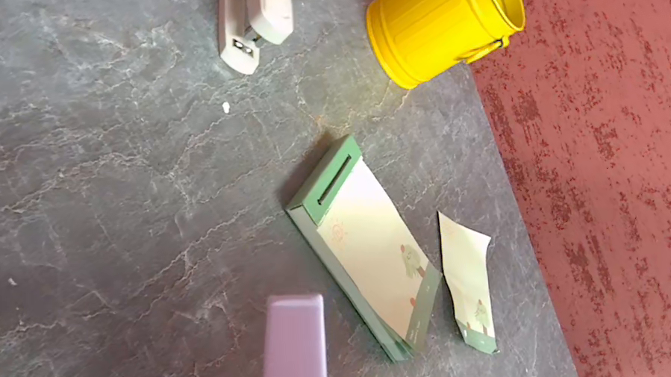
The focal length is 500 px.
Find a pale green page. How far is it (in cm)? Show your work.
Pixel: (364, 231)
Opposite edges: (338, 192), (414, 307)
Apparent span = sqrt((414 - 338)^2 + (307 - 192)^2) = 138 px
Real span ≈ 10.6 cm
Depth = focal length * real span / apparent span = 500 * 10.6 / 138 = 38.4 cm
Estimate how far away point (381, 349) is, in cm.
38.4
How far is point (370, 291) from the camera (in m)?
0.368
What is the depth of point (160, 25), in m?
0.312
